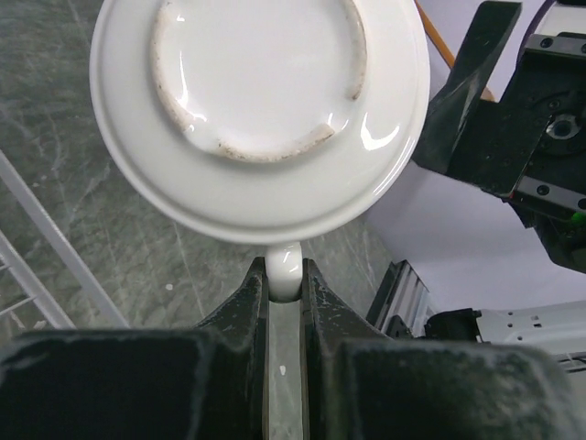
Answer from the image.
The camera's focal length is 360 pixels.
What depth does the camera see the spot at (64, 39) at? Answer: Its depth is about 39.9cm.
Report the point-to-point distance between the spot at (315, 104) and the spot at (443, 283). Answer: Approximately 78.7cm.
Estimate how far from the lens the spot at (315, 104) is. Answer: The camera is 9.9cm from the spot at (315, 104).
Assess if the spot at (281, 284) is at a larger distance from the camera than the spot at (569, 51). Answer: no
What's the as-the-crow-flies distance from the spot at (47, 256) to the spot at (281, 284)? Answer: approx 25.2cm
